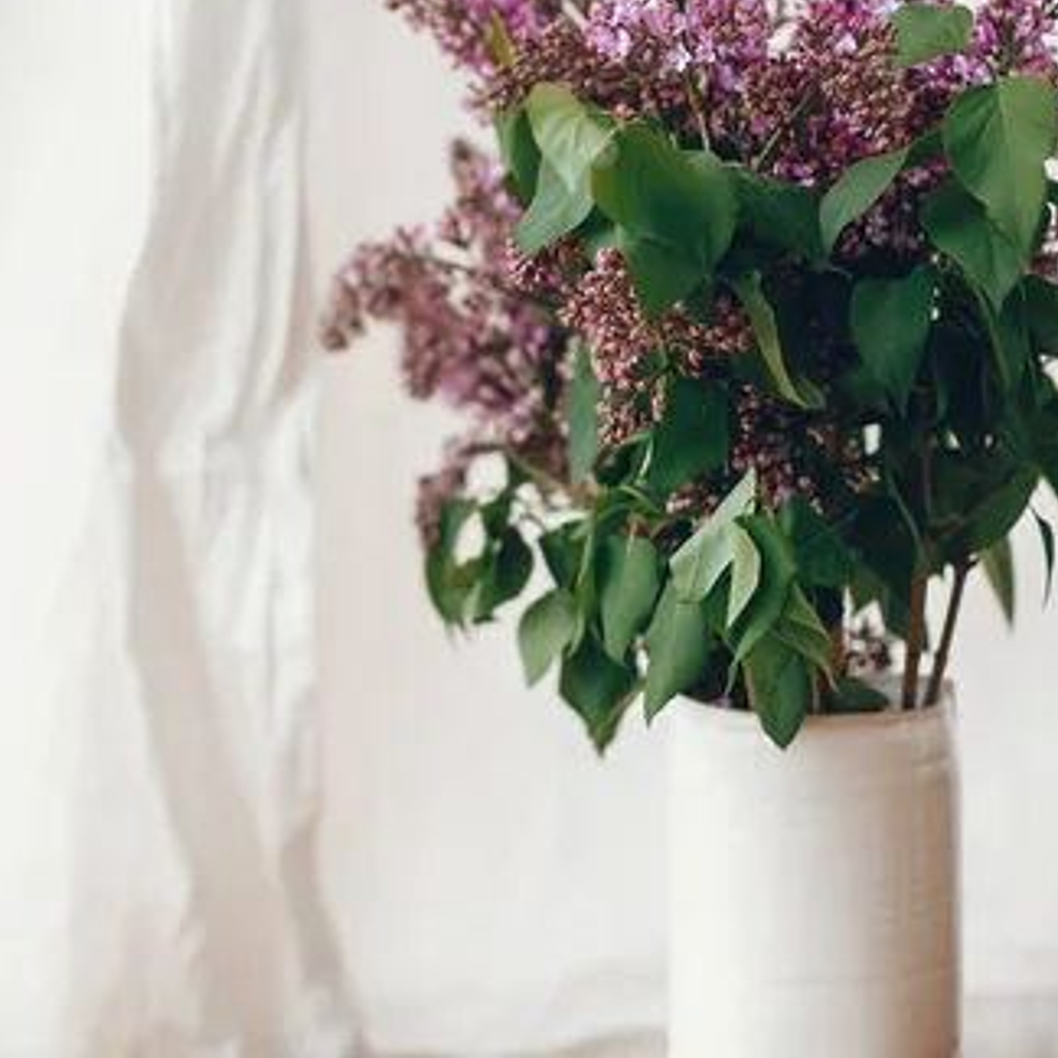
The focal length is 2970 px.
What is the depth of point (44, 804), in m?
1.447
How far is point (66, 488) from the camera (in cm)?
145.0
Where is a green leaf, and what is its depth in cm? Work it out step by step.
Pixel: (1004, 148)
Edges: (1004, 80), (1010, 236)
Span in pixels = sqrt((1010 - 1004)^2 + (236 - 80)^2) = 156 px
Actual span: about 6.0 cm
Distance from the camera = focal length * actual span / span in pixels = 2970 * 6.0 / 156 = 114.2 cm
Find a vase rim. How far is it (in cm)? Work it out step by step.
Pixel: (844, 716)
Edges: (690, 710), (955, 710)
Span in pixels = 955 - 690 = 265 px
Actual span: about 11.2 cm
Distance from the camera = focal length * actual span / span in pixels = 2970 * 11.2 / 265 = 125.5 cm
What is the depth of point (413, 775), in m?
1.615
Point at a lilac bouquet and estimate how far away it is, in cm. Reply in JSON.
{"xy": [785, 292], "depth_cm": 122.2}
